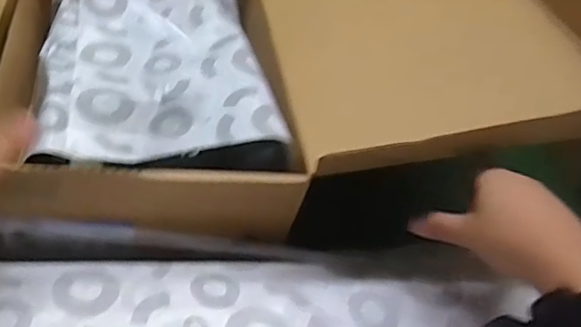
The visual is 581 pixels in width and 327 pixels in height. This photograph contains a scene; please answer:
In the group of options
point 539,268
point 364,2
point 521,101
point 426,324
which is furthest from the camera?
point 364,2

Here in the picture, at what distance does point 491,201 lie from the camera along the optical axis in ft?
1.300

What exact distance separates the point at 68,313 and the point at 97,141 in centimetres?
12.8

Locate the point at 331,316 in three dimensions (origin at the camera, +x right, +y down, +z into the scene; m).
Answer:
(0.026, 0.109, 0.420)

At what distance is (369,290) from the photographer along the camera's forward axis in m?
0.442

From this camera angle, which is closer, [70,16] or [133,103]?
[133,103]

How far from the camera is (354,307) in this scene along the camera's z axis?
430 millimetres

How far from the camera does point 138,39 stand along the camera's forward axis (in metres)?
0.518

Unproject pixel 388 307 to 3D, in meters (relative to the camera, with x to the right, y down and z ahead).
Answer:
(0.067, 0.104, 0.435)

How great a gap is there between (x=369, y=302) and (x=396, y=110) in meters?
0.198

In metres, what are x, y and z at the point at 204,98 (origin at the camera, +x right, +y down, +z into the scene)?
(-0.072, -0.054, 0.457)

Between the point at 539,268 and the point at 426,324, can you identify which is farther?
the point at 426,324

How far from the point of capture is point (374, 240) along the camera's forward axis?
571 mm

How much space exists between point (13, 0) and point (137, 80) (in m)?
0.150

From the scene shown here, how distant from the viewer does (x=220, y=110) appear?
1.458 feet

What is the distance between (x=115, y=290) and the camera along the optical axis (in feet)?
1.289

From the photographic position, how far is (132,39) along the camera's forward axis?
0.517 meters

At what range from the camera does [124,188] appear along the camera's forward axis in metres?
0.392

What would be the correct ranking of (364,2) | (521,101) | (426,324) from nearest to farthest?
1. (426,324)
2. (521,101)
3. (364,2)

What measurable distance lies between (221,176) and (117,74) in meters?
0.153

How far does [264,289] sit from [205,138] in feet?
0.399

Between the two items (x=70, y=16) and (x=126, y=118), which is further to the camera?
(x=70, y=16)

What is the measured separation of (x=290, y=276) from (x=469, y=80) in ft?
0.787
